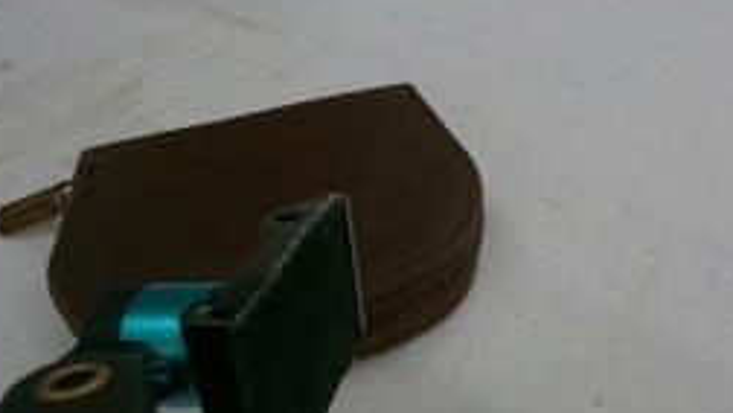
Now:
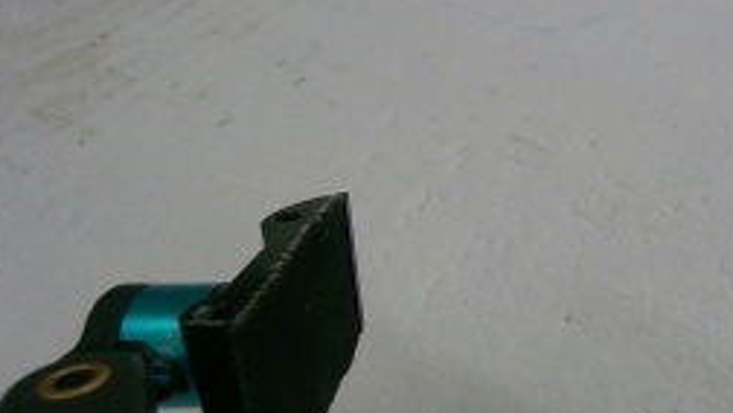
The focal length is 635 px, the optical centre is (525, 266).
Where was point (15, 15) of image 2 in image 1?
[51, 59]
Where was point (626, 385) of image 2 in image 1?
out of view
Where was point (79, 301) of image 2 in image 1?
hidden
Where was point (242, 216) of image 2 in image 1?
hidden
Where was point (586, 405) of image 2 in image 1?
out of view
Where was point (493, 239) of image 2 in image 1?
[520, 312]
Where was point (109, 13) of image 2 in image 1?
[141, 57]
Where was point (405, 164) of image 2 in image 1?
hidden
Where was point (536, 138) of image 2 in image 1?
[567, 200]
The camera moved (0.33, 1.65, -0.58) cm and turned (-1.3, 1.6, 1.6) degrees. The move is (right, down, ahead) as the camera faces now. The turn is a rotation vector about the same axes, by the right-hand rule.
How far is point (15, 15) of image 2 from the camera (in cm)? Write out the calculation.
Same point in image 1: (51, 59)
Lens distortion: small
Corrected for the turn = (51, 59) rotated by (1.3, -1.6, -1.6) degrees = (13, 52)
Parallax in y = 52 − 15 = 37 px
Pixels from centre = 52 − 266 = -214 px
Depth = (focal length × move down − pixels from centre × move ahead) / parallax = (635 × 1.65 − (-214) × (-0.58)) / 37 = (1047.75 − 124.12) / 37 = 923.63 / 37 = 25.0 cm
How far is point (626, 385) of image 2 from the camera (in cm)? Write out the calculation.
Same point in image 1: out of view, so can't triangulate
Estimated depth ≈ 15.4 cm
